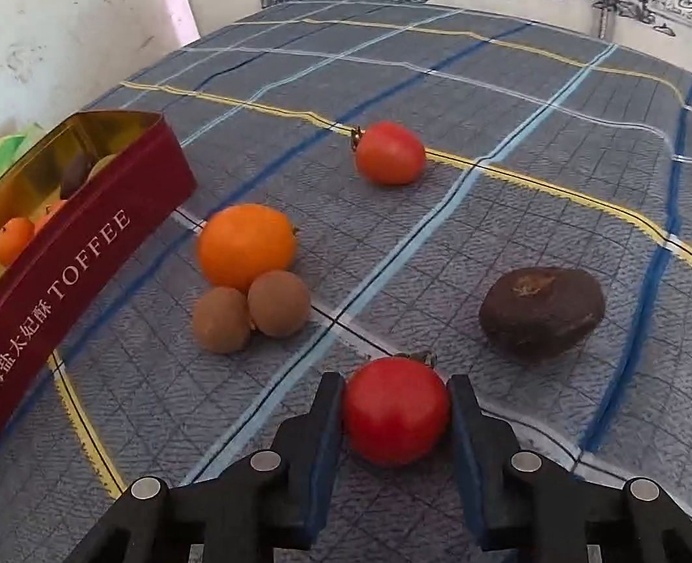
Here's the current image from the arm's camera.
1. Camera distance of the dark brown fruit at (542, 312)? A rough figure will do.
11 cm
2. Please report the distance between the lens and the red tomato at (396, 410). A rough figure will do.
10 cm
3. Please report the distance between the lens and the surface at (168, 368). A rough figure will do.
15 cm
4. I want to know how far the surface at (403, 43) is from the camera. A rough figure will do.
35 cm
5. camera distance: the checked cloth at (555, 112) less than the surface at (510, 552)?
nope
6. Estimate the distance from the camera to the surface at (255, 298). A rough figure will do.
14 cm
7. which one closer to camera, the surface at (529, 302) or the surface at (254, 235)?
the surface at (529, 302)
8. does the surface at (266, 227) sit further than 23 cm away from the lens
nope
